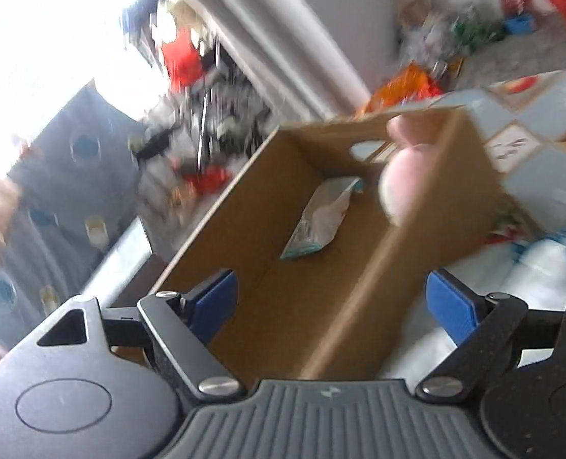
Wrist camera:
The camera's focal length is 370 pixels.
the spot at pixel (382, 85) camera distance - 1.69 m
the spot at pixel (184, 35) camera distance - 2.09 m
the spot at pixel (450, 70) camera distance - 1.51 m
